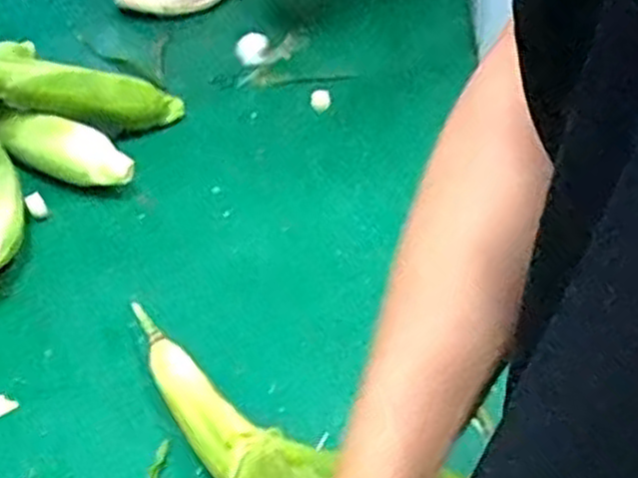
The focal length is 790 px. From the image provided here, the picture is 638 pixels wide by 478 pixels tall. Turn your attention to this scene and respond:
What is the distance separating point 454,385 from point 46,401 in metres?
0.35

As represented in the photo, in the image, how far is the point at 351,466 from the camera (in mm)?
326

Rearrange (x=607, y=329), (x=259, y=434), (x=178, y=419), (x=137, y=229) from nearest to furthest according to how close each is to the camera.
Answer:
(x=607, y=329)
(x=259, y=434)
(x=178, y=419)
(x=137, y=229)

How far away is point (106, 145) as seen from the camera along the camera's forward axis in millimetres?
769

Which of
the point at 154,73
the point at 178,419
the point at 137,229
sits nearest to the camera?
the point at 178,419

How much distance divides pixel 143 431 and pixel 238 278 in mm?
196

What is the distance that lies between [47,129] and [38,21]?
46.6cm

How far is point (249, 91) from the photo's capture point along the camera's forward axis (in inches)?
38.04

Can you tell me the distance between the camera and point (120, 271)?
676 mm

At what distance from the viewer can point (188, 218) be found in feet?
2.47

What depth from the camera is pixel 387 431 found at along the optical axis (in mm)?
323

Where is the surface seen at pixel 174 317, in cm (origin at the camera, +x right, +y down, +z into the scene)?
(-12.1, 6.6, 64.7)

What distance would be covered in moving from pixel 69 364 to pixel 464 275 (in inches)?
14.55

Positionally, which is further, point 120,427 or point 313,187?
point 313,187

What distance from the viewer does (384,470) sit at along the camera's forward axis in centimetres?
31.7

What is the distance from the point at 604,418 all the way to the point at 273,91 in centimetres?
73.0

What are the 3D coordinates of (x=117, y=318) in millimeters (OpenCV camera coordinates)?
(-166, 66, 632)

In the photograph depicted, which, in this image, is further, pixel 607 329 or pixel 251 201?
pixel 251 201

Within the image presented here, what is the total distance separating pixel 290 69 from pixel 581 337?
76.5cm

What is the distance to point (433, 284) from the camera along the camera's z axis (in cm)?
34.0

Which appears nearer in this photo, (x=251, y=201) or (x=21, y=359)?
(x=21, y=359)

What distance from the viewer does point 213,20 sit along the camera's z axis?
112.0cm

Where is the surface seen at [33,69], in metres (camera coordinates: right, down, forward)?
(-0.295, -0.176, 0.796)
